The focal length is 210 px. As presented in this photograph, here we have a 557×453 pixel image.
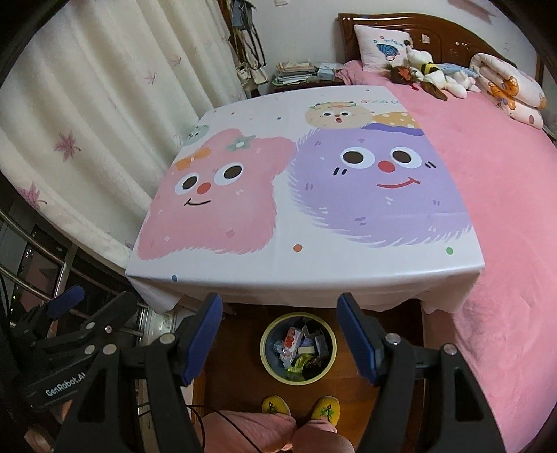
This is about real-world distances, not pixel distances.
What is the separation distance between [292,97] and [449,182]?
1.698 feet

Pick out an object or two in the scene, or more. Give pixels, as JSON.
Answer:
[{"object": "pink bed", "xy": [504, 209]}]

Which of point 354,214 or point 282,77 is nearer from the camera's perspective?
point 354,214

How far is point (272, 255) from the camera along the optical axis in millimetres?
305

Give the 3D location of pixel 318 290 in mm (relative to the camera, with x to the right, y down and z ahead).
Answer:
(52, 69, 280)

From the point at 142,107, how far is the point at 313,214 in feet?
1.816

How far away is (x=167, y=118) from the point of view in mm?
495

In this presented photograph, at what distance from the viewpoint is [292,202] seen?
344 millimetres

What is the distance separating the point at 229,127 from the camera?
1.788 feet

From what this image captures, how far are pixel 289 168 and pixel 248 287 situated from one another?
0.231 meters

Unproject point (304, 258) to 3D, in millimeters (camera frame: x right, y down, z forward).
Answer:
(35, 25, 291)

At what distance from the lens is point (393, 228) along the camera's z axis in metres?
0.279

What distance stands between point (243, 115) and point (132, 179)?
37.2 centimetres

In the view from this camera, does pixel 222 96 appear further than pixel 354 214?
Yes

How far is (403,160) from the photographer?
0.336m

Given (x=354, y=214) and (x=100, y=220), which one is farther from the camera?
(x=100, y=220)

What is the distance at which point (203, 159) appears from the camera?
0.486 m

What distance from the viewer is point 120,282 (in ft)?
1.923
